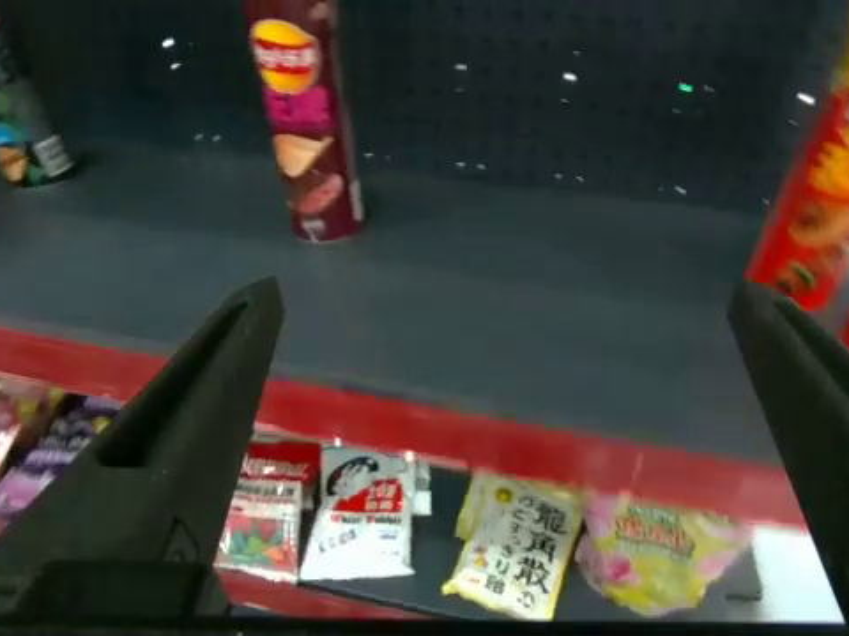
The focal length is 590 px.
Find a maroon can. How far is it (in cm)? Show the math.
Pixel: (292, 89)
Edge pixels: (270, 123), (346, 113)
Apparent size = sqrt((346 - 270)^2 + (123 - 113)^2) = 77 px
Actual size: about 5.6 cm
Depth = focal length * actual size / apparent size = 590 * 5.6 / 77 = 42.9 cm
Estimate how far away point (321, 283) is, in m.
0.47
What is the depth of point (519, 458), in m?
0.37
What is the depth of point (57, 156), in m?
0.57
